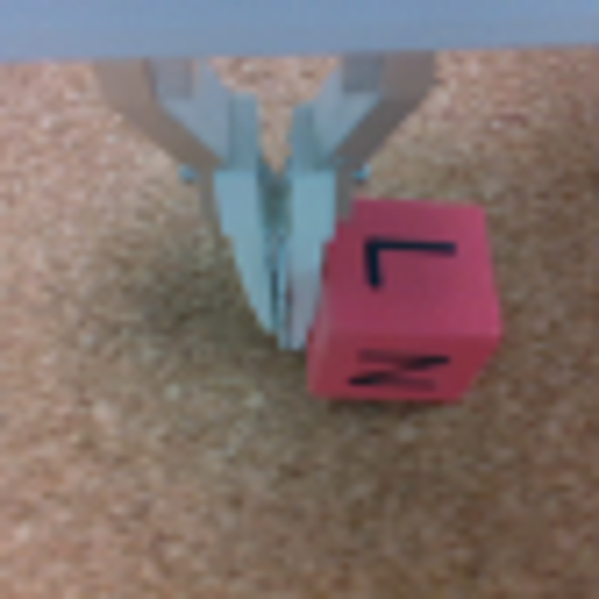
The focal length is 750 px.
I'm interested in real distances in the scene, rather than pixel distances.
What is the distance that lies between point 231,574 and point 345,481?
0.106 feet

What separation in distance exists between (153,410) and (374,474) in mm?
57

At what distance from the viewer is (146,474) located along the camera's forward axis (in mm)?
179

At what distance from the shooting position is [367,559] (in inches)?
6.48

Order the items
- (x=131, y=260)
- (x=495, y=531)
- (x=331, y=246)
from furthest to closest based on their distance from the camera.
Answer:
(x=331, y=246) > (x=131, y=260) > (x=495, y=531)

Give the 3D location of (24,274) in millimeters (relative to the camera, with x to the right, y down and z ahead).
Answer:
(-80, -7, 214)

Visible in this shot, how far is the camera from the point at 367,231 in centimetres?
23.9

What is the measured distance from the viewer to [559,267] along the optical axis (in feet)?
0.647

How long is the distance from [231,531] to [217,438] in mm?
23

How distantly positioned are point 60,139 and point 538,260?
0.150 metres

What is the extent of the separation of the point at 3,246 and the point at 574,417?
0.533ft

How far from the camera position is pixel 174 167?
22.8cm

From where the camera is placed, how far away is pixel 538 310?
0.192m

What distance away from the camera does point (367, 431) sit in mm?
180

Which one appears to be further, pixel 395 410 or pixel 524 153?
pixel 524 153

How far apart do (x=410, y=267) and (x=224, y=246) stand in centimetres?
6.0

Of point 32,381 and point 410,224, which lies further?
point 410,224

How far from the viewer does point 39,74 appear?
0.256m

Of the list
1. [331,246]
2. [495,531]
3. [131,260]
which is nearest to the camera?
[495,531]

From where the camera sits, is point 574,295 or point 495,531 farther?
point 574,295

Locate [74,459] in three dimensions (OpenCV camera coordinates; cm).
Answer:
(-5.6, 3.9, 18.3)

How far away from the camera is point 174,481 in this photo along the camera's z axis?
0.178 m

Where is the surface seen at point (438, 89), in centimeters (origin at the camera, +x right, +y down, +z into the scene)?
(4.1, -6.6, 23.4)
